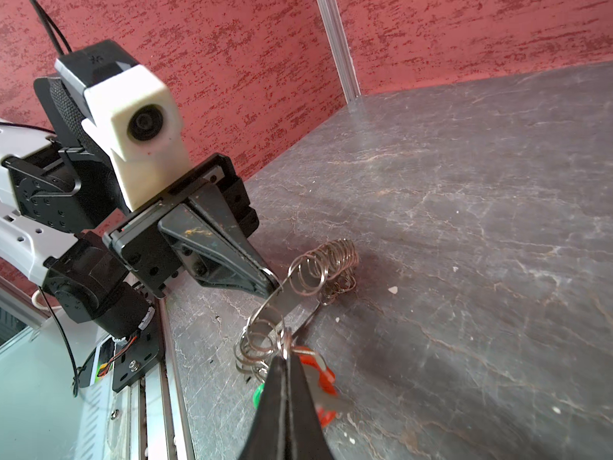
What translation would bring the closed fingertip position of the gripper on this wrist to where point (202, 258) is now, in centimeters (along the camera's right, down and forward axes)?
(-6.3, -2.9, 8.0)

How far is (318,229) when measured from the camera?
396mm

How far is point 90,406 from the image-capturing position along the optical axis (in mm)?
311

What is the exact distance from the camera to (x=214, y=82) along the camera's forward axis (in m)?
0.623

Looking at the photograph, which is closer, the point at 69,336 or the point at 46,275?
the point at 46,275

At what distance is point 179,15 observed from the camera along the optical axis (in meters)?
0.543

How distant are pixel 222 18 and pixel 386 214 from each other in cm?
59.9

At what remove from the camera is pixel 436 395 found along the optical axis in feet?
0.650

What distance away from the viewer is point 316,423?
0.066 meters

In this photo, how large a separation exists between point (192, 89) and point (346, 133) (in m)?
0.387

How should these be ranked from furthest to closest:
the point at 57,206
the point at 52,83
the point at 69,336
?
the point at 69,336 → the point at 57,206 → the point at 52,83

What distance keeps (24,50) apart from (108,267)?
467 mm

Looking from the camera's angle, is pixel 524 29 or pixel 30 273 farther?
pixel 524 29

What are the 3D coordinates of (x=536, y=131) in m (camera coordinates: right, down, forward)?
(0.293, -0.119, 0.361)

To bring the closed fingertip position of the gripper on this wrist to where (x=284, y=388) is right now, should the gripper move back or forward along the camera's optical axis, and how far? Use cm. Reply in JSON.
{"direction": "back", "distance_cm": 1.8}

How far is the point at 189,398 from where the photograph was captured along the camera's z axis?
0.271 m

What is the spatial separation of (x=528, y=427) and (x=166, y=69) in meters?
0.753

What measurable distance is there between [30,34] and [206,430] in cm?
69.7

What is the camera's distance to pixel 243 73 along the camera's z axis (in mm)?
655

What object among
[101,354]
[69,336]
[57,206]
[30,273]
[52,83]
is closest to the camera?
[52,83]

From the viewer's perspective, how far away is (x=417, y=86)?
2.257ft

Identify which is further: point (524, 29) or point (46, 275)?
point (524, 29)

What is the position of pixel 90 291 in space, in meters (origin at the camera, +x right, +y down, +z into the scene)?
(-0.265, 0.070, 0.293)

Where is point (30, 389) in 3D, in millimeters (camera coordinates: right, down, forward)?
(-450, 243, 383)

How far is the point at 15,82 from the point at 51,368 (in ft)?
1.643

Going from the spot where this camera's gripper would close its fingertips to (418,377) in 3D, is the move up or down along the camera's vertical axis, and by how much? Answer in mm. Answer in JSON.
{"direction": "down", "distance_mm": 57}

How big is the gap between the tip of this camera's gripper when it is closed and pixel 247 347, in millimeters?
57
